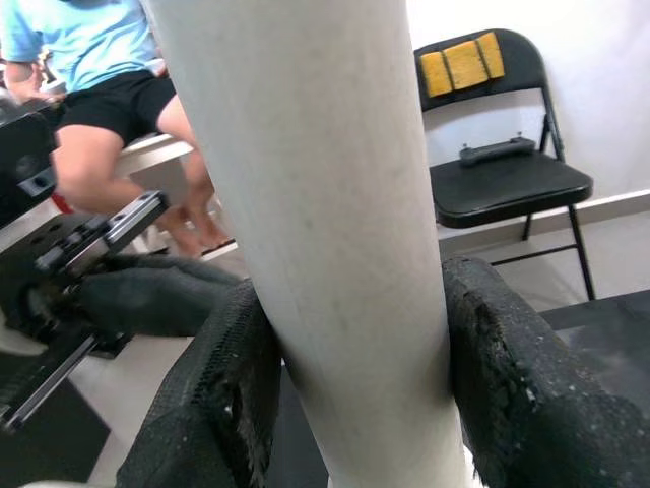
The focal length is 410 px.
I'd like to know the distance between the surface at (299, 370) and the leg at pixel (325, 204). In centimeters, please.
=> Close to 3.6 centimeters.
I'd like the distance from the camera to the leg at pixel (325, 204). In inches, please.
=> The leg at pixel (325, 204) sits about 2.3 inches away.
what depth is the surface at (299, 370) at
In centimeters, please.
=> It's about 7.8 centimeters away.
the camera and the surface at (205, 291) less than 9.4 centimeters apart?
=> no
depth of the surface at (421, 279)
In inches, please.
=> Roughly 2.6 inches from the viewpoint.
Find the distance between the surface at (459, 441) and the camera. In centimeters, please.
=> Its depth is about 9.4 centimeters.
